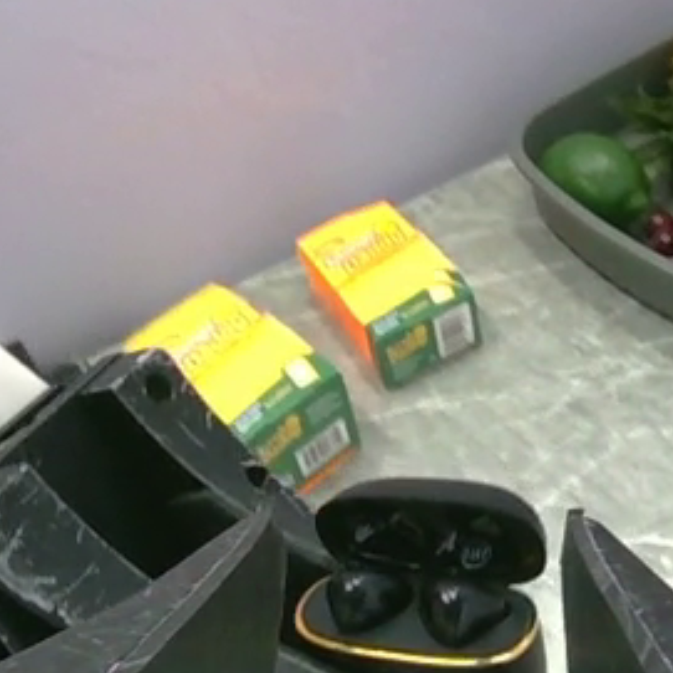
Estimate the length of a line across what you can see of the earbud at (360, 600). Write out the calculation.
Physical size ≈ 1.8 cm
Endpoints: (329, 600), (411, 600)
Size in the image = 411 - 329 = 82 px
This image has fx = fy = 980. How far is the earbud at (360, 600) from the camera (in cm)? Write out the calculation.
Depth = focal length × physical size / size in the image = 980 × 1.8 / 82 = 21.5 cm
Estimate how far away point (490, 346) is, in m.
0.640
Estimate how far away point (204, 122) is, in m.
0.662
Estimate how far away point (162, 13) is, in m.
0.603
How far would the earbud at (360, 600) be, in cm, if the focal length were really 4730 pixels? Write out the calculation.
Depth = focal length × physical size / size in the image = 4730 × 1.8 / 82 = 103.8 cm
